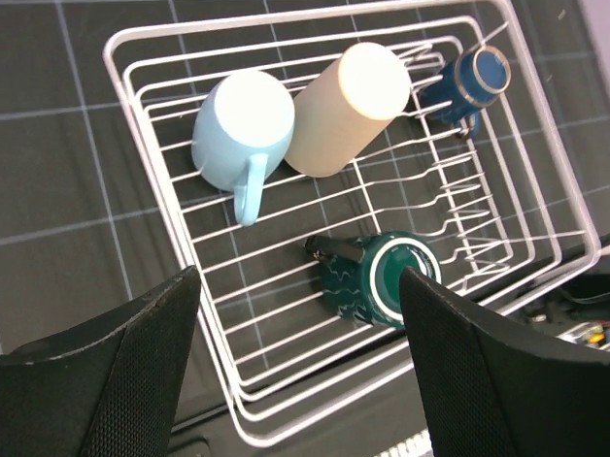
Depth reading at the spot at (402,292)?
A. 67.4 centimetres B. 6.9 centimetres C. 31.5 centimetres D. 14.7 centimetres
D.
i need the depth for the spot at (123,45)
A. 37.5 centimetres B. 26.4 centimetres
A.
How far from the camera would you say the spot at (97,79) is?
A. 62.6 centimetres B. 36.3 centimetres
B.
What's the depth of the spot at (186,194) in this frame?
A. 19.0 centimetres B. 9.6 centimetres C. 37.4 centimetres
C.
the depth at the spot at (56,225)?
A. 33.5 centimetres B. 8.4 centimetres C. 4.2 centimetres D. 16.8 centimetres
A.
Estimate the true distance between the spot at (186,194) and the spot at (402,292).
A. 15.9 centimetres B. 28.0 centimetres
B.
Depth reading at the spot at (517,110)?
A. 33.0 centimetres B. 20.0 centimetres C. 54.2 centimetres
C.
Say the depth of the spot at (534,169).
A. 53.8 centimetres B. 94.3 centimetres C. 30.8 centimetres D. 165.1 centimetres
A.
